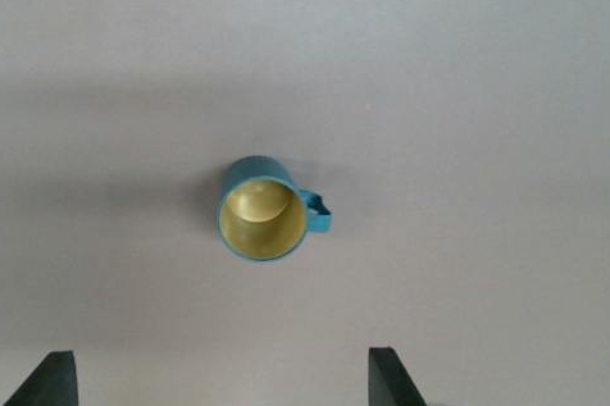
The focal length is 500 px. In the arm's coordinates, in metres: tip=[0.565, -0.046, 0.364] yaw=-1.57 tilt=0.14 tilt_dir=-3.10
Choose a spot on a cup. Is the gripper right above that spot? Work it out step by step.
Cup: pixel (268, 214)
Going straight down, the gripper lands at: (239, 147)
Error right in the picture ~ 0.030 m
Error up in the picture ~ -0.072 m
Picture right, in the arm's axes = (cos(yaw), sin(yaw)) = (cos(-1.57), sin(-1.57)) = (0.001, -1.000)
Picture up, in the arm's axes = (-sin(yaw), cos(yaw)) = (1.000, 0.001)
Move = error right * picture right + error up * picture up = 0.030 * (0.001, -1.000) + (-0.072) * (1.000, 0.001) = (-0.072, -0.030) m
Goal = tip + move = (0.565, -0.046) + (-0.072, -0.030) = (0.493, -0.076) m
Distance to move = sqrt((-0.072)**2 + (-0.030)**2) = 0.078 m
Lined up (within 0.02 m)? 0.078 >= 0.02, so no
